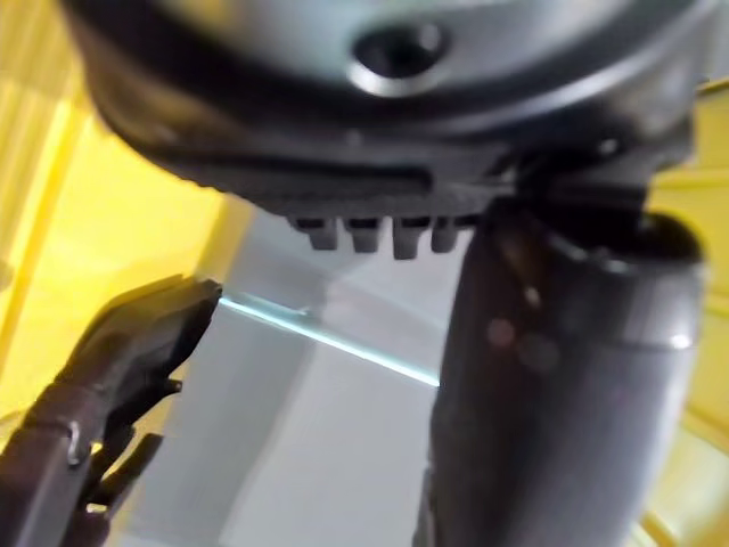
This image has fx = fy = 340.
Find the distance between the surface at column 595, row 188 and the camera. I need it in mm. 53mm.
So how far is the surface at column 543, row 34 from the surface at column 17, row 464? I need it in mm. 270mm.
Compare the depth of the surface at column 481, row 503 and the surface at column 543, row 34. Which is farther? The surface at column 481, row 503.
